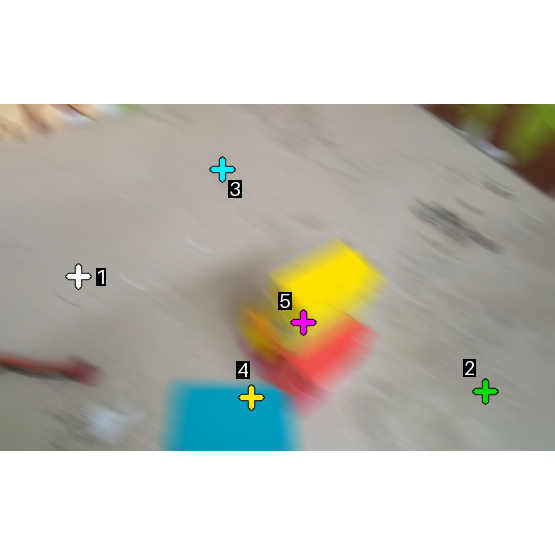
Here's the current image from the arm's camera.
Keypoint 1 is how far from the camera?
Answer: Approximately 0.321 m.
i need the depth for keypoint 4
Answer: Approximately 0.102 m.
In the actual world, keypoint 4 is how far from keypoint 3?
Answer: Approximately 0.367 m.
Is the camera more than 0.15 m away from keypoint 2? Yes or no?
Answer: Yes.
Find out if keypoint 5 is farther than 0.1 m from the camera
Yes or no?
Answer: Yes.
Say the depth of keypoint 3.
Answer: Approximately 0.434 m.
